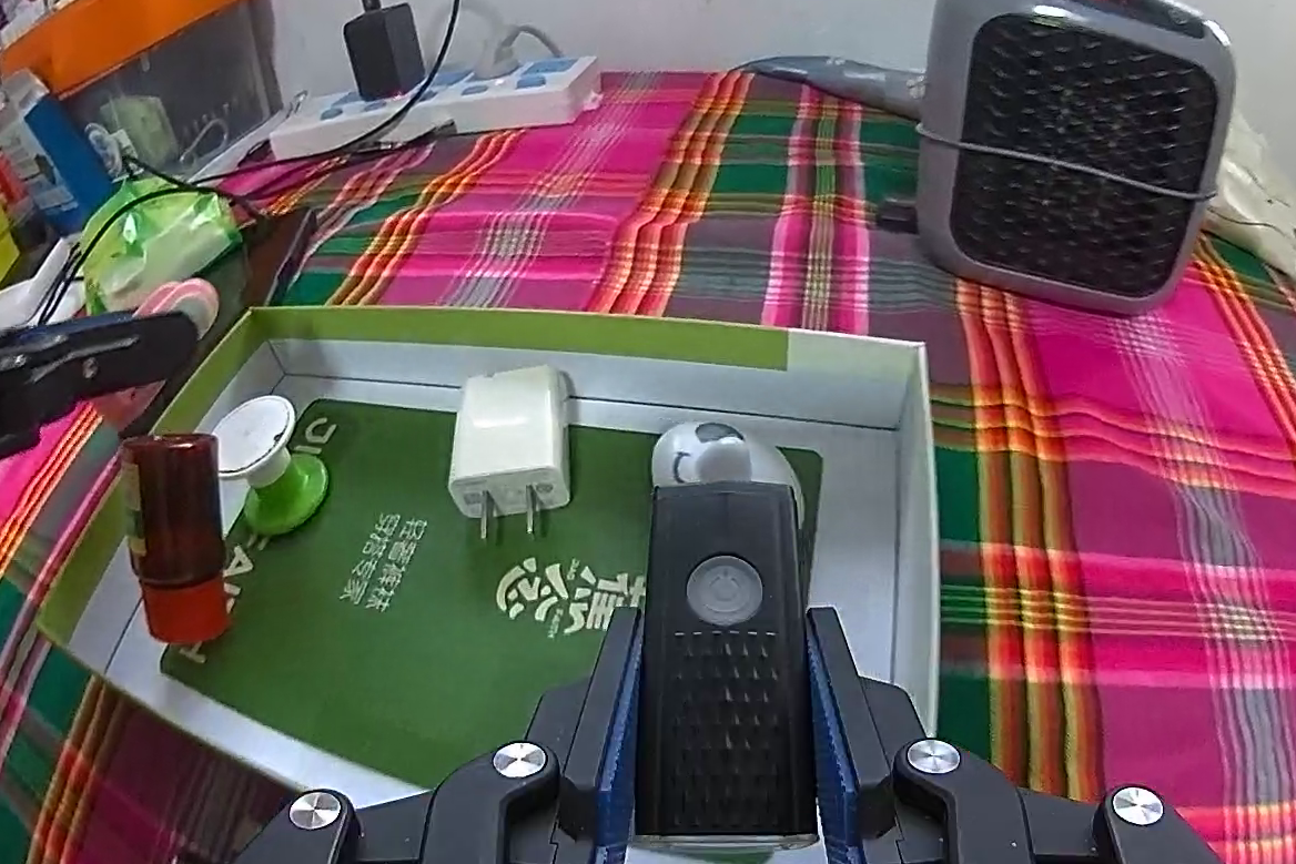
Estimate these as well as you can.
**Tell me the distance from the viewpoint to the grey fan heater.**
7.2 in

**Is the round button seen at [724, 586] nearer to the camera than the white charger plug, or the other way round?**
the round button

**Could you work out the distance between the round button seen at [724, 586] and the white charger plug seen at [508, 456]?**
3.5 in

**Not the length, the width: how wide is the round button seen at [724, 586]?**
0.5 in

